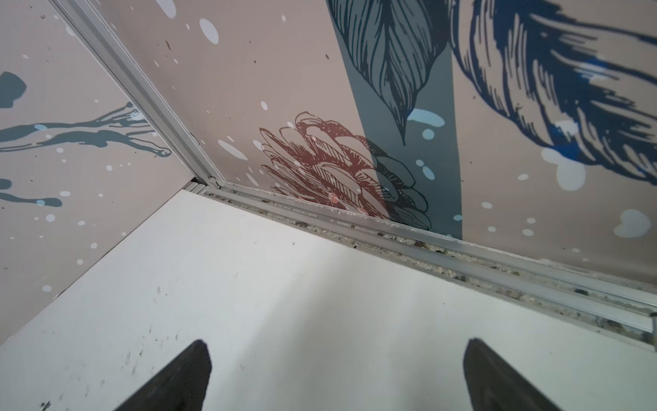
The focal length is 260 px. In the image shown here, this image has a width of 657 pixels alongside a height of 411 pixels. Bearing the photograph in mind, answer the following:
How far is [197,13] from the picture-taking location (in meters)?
0.26

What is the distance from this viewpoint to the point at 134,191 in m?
0.49

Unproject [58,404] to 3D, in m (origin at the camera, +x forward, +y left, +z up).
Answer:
(0.266, 0.267, -0.184)

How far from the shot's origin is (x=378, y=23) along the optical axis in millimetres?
176

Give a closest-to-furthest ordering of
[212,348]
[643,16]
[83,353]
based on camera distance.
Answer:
1. [643,16]
2. [212,348]
3. [83,353]

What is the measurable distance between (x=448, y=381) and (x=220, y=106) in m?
0.39

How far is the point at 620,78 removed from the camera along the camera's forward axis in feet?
0.42

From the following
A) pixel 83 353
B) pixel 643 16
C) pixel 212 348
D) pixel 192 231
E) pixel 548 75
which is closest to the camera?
pixel 643 16

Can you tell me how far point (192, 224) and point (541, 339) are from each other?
43.4 centimetres

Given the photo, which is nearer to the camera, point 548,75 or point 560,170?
point 548,75

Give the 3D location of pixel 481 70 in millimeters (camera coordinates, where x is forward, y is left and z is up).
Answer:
(161, -99, 81)

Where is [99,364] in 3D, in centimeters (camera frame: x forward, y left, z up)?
(28.2, 24.2, -15.8)

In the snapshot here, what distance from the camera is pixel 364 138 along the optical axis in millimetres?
258

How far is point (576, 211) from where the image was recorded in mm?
188

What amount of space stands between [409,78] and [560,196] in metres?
0.14

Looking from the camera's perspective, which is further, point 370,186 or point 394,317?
point 370,186

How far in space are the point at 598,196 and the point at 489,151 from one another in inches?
2.97

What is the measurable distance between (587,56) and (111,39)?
1.868 ft

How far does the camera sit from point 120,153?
46.9 cm

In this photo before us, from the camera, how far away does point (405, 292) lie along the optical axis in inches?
8.40

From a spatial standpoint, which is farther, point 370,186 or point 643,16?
point 370,186

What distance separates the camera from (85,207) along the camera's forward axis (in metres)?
0.45

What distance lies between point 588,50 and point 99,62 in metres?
0.60
